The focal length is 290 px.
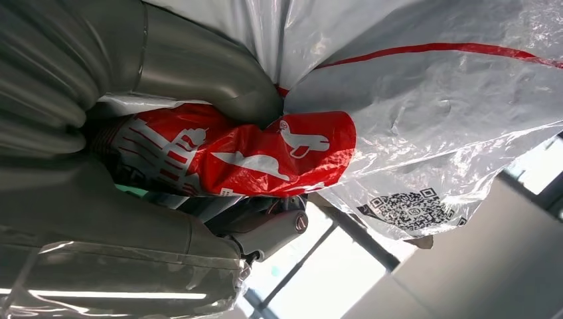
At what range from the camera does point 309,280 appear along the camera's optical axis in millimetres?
1969

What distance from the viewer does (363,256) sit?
1.890m

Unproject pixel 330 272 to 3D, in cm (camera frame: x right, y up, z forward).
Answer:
(34.2, -73.8, 193.4)

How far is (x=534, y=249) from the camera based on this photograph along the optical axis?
1.624 m

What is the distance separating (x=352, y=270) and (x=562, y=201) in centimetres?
126.2

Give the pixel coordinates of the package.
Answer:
(411, 119)

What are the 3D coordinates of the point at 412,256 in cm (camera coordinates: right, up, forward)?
(84.3, -59.7, 181.3)

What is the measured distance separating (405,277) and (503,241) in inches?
23.64

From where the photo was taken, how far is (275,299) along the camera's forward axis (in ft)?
6.655

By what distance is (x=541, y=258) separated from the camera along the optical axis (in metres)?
1.608

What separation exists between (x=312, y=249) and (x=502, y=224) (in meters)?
1.171

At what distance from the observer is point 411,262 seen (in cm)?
180.9

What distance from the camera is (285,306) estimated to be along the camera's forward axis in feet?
6.574

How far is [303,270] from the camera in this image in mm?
1989

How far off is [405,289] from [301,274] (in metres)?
0.676
